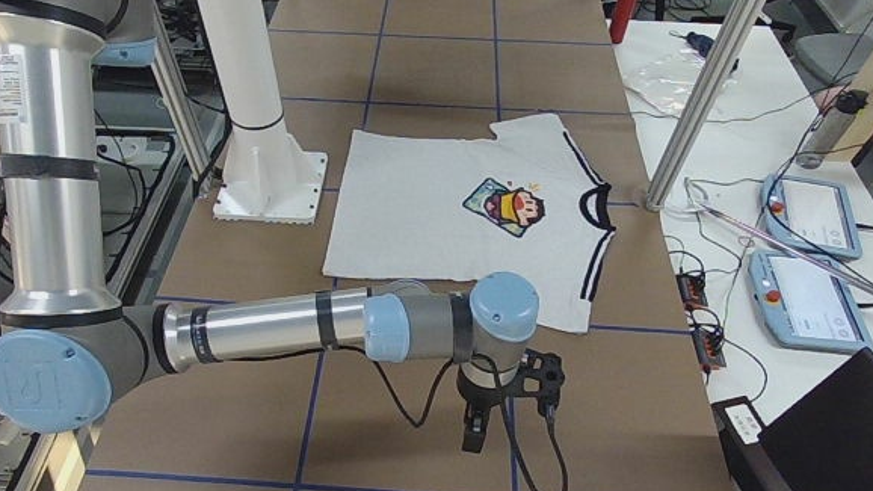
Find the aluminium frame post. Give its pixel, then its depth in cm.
(742, 6), 102.5 cm
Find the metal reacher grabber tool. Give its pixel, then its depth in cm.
(697, 197), 162.0 cm
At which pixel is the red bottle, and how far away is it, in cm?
(626, 0), 199.6 cm
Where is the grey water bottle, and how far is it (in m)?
(837, 115), 1.615 m
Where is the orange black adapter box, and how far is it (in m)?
(690, 286), 1.383 m
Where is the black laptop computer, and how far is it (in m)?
(826, 452), 0.880 m
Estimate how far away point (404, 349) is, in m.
0.613
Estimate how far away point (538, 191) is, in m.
1.483
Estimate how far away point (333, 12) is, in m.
2.045
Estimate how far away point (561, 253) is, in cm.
135.0
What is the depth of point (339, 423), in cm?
109.4
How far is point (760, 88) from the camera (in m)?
1.956
